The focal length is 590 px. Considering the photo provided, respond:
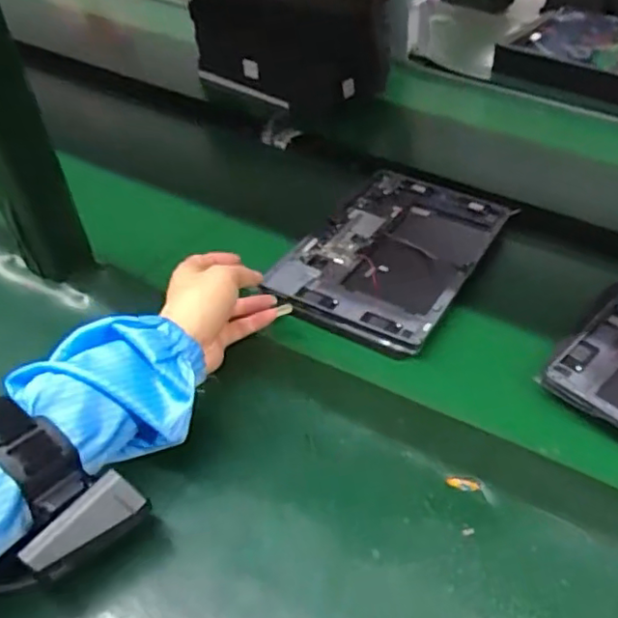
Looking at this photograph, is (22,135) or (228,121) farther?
(228,121)

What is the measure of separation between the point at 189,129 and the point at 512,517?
2.323 ft

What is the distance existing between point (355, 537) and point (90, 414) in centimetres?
18.4

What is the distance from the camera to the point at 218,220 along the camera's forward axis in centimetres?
69.3

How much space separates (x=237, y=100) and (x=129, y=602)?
2.430 ft

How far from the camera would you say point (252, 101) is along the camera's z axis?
921 millimetres

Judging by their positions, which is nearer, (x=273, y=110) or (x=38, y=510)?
(x=38, y=510)

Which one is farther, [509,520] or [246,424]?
[246,424]

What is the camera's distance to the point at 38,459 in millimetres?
364

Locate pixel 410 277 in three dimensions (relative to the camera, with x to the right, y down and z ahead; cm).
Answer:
(10.3, -2.8, 57.2)

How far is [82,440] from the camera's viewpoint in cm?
38.5

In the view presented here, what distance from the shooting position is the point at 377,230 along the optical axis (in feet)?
2.092

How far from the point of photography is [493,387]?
480mm

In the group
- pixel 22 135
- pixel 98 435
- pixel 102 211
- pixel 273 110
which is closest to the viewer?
pixel 98 435

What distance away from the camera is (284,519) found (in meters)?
0.402

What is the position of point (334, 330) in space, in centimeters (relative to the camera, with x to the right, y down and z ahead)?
(2.7, 2.2, 53.8)

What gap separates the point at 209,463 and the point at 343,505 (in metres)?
0.105

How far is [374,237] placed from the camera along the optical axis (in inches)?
24.86

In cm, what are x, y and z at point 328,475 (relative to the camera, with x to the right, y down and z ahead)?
(1.7, 12.2, 42.3)

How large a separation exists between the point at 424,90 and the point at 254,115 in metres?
0.275

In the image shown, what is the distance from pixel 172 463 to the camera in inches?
17.37

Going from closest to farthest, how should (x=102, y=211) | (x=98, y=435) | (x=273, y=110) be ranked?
(x=98, y=435), (x=102, y=211), (x=273, y=110)

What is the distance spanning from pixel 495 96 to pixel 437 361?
0.593 m
